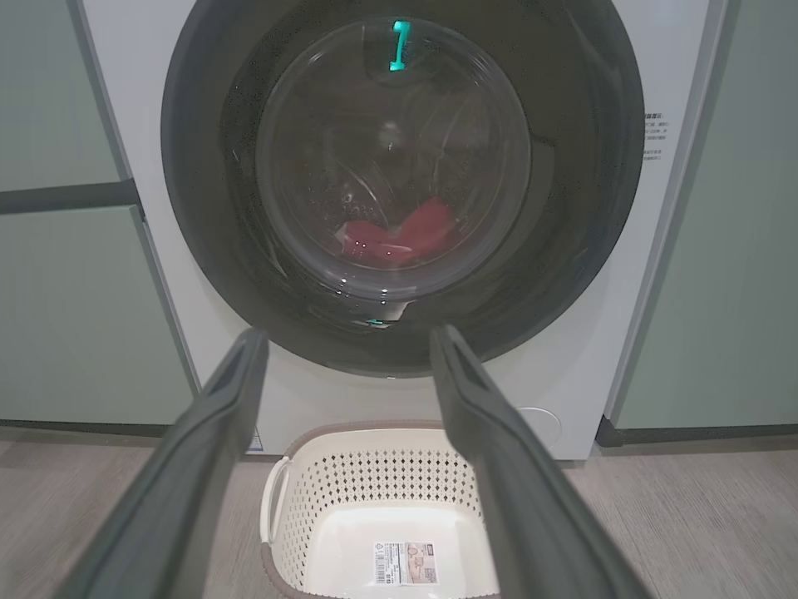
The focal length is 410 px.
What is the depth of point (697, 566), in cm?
54.1
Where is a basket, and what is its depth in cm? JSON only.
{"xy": [371, 527], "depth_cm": 62.8}
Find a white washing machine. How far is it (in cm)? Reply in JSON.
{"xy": [404, 156], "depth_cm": 52.2}
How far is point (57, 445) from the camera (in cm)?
85.1
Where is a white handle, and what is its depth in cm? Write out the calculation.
Pixel: (267, 531)
Opposite edges: (263, 542), (279, 461)
Apparent size = sqrt((279 - 263)**2 + (542 - 461)**2) = 83 px
True size ~ 10.0 cm
Distance from the camera = focal length * true size / apparent size = 410 * 10.0 / 83 = 49.4 cm
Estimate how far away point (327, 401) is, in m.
0.649
